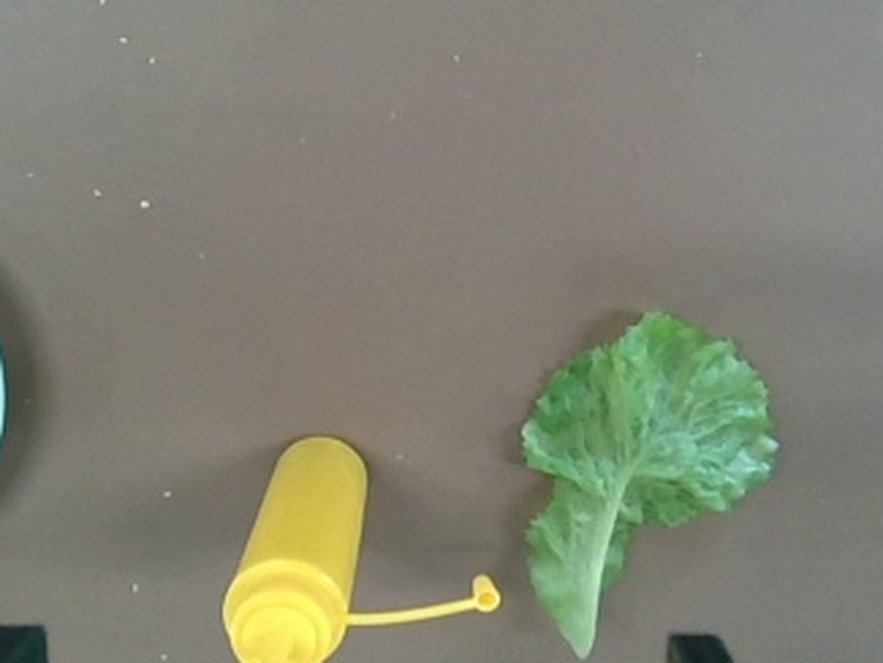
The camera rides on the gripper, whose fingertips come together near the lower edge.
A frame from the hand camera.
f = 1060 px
Q: Tool tip moves 80 centimetres along its heading. Still short of the green lettuce leaf afterwards? Answer yes or no.
A: no
Q: How far is the green lettuce leaf laterally from where the fingertips are? A rough figure will do.
A: right: 12 centimetres
Q: How much does the wrist need to advance for the fingertips to be even with the yellow squeeze bottle? A rough figure will do.
A: approximately 22 centimetres
Q: So is the yellow squeeze bottle left of the fingers, or right of them?
A: left
